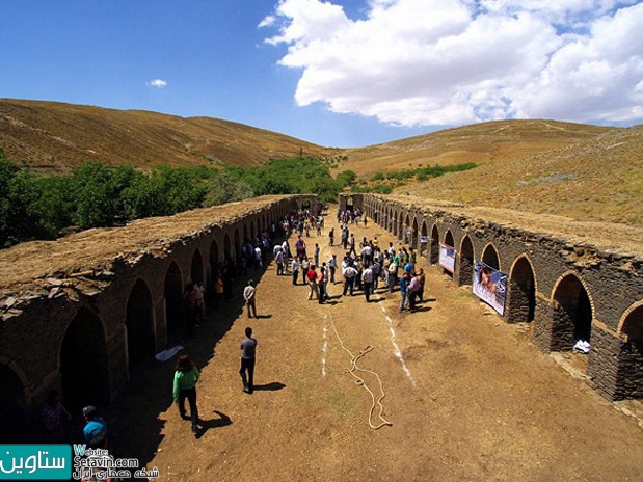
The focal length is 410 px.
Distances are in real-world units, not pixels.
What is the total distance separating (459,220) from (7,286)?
1687cm

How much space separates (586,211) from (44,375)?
29.8 m

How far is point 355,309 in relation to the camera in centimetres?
1595

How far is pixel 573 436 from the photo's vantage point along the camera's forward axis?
8.35 m

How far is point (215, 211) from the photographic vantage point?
27.5 m

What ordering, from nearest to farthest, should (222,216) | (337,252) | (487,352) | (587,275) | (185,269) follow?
(587,275), (487,352), (185,269), (222,216), (337,252)

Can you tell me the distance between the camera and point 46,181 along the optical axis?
32409mm

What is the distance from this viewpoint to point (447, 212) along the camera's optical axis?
2142 centimetres

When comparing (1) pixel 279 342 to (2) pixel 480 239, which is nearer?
(1) pixel 279 342

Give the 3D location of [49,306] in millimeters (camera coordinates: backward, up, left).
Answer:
(-7302, -1202, 4952)

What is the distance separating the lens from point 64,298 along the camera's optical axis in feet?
25.3

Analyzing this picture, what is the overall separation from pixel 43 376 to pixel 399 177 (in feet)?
244

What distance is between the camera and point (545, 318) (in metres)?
12.0

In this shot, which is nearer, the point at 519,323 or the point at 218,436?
the point at 218,436

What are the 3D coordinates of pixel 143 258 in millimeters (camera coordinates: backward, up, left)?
(-10902, -466, 4809)

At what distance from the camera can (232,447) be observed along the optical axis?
7999mm

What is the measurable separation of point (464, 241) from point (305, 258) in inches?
305

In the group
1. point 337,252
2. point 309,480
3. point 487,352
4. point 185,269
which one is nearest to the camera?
point 309,480

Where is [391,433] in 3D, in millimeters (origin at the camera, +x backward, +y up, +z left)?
(-8497, -4034, -1456)

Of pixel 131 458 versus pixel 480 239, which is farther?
pixel 480 239

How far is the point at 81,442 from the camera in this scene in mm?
7871

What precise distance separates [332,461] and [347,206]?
184 feet

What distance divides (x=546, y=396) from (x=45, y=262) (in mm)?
12800
